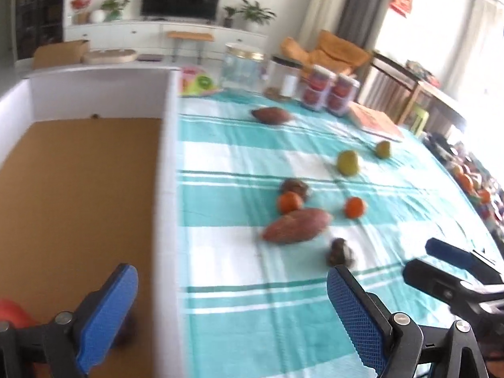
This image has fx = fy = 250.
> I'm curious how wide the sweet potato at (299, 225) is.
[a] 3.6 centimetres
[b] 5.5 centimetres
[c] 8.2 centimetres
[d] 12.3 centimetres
a
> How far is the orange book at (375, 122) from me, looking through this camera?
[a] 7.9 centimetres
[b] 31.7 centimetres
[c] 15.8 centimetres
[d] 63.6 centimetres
d
